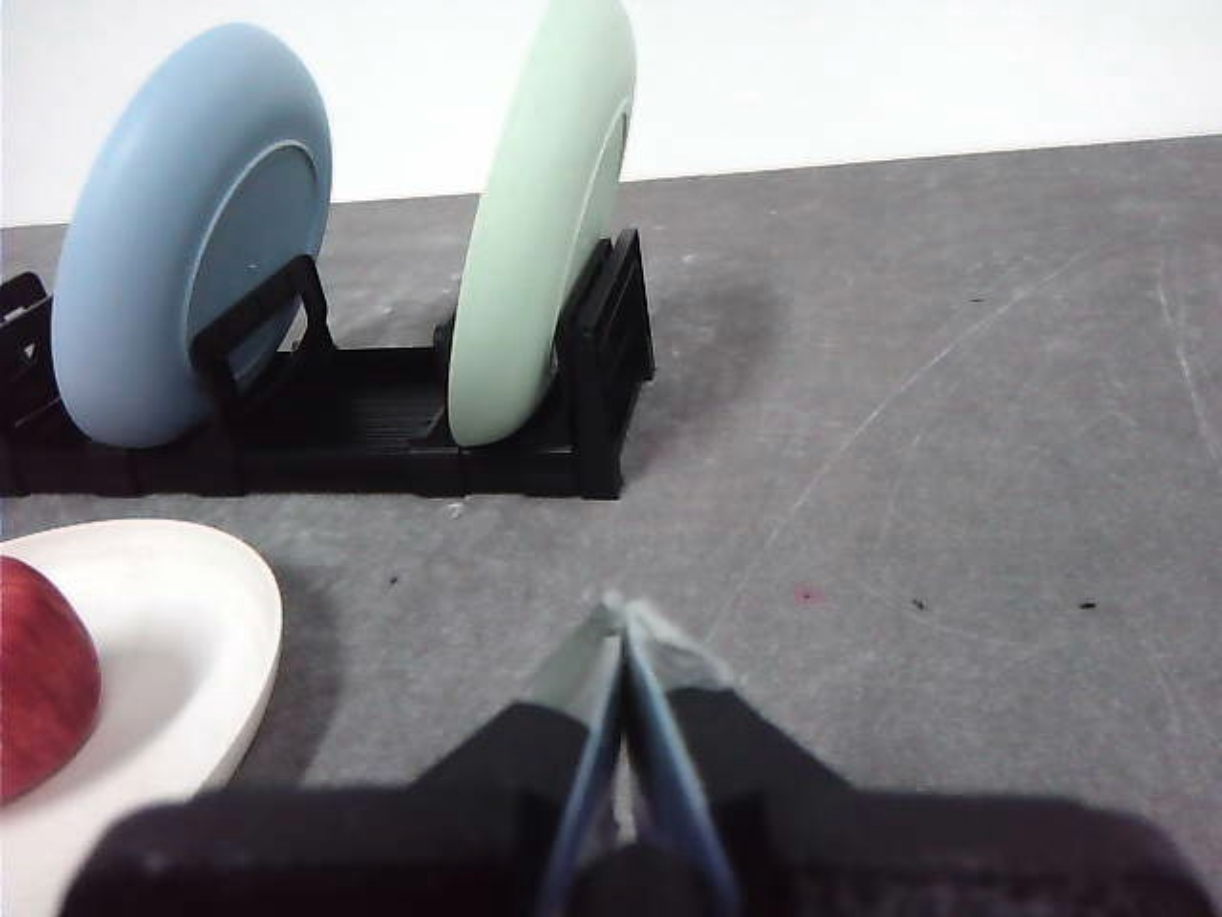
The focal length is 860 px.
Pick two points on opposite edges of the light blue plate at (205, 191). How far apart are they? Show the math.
Real size ≈ 17.7 cm
Opposite edges: (65, 408), (301, 64)
Apparent size = √((301 − 65)² + (408 − 64)²) = 417 px
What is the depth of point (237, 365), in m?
0.41
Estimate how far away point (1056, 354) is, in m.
0.42
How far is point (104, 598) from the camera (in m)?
0.33
